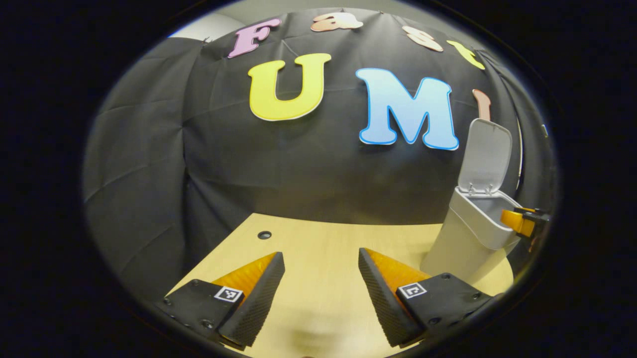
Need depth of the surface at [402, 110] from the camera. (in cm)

Approx. 43.1 cm.

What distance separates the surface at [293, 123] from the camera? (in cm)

Approx. 51.9 cm.

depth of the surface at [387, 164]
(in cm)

Approx. 51.3 cm.

